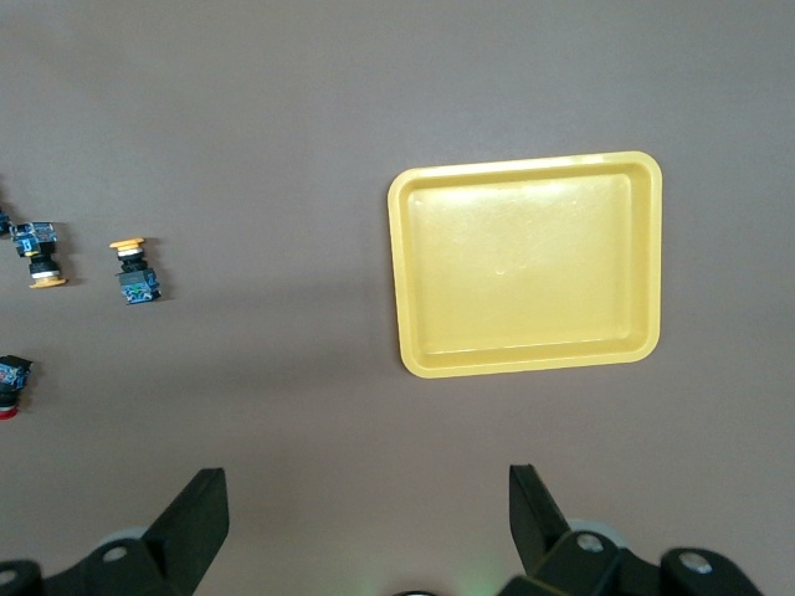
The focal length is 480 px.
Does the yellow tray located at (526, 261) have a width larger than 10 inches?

Yes

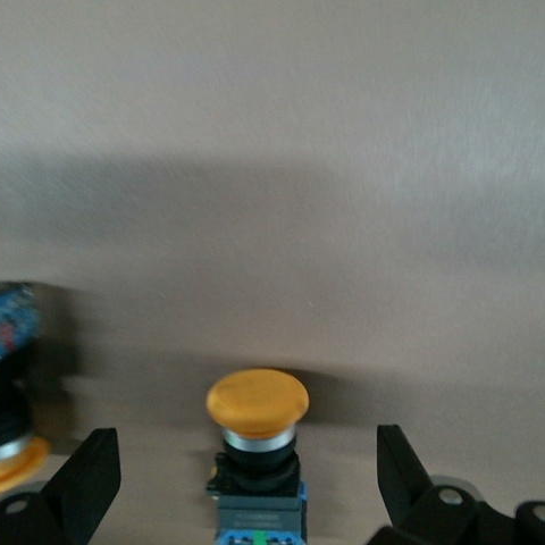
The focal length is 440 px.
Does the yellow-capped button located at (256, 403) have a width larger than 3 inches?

No

